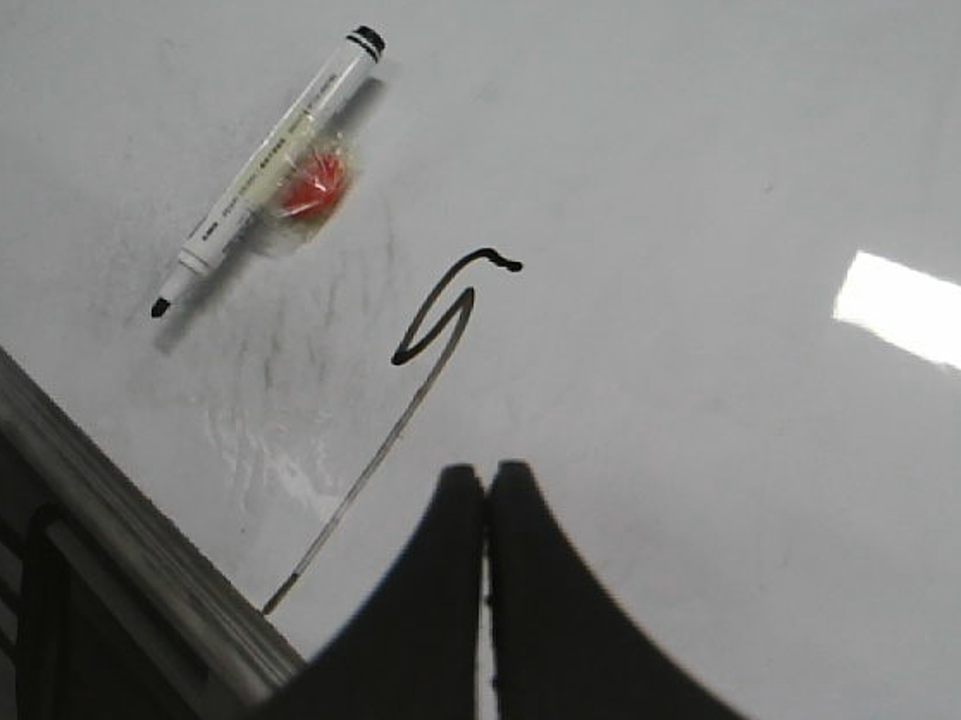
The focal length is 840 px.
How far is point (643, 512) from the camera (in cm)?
24.8
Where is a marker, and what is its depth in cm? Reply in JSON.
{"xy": [343, 71], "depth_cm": 35.3}
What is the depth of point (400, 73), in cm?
36.1
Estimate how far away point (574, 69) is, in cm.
33.0
